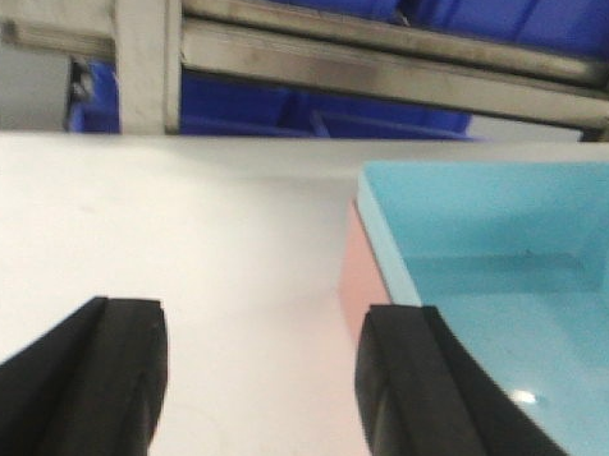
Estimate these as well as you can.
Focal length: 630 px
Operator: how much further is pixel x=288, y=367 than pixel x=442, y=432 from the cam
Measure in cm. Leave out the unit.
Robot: 38.7
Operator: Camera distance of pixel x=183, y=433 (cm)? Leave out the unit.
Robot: 41.6
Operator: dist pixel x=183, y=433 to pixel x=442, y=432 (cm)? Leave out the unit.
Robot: 36.1
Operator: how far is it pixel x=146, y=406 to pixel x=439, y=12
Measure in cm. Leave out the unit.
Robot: 72.5
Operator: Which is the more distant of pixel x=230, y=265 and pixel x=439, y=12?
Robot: pixel x=439, y=12
